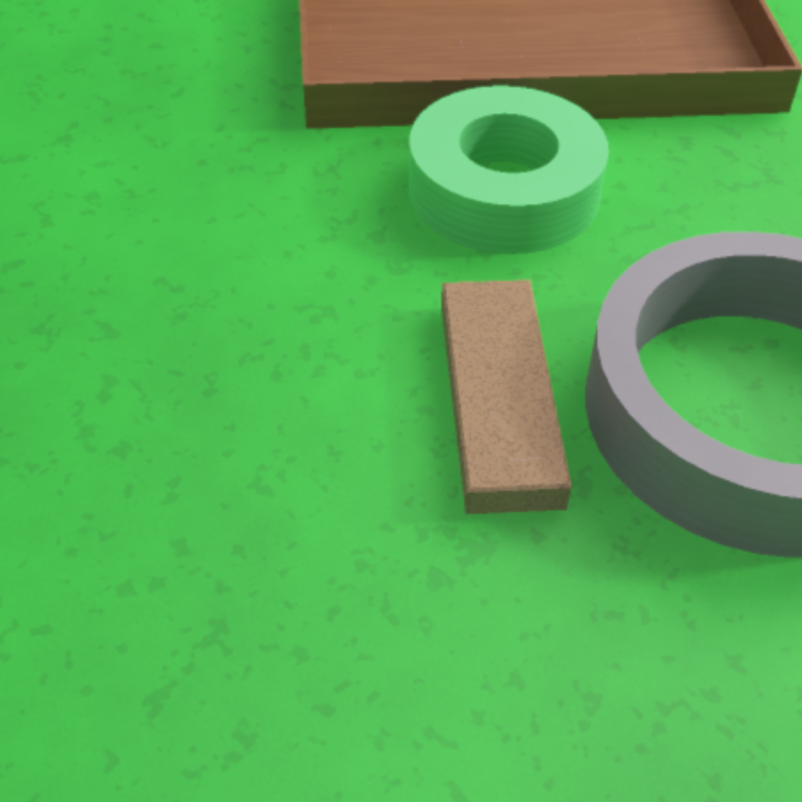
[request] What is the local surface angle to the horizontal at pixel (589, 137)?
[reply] roughly 0 degrees
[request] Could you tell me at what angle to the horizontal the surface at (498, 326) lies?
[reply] roughly 0 degrees
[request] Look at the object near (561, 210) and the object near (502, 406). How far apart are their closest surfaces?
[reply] roughly 0.9 in
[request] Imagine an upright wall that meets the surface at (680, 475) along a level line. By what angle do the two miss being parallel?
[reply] roughly 0 degrees
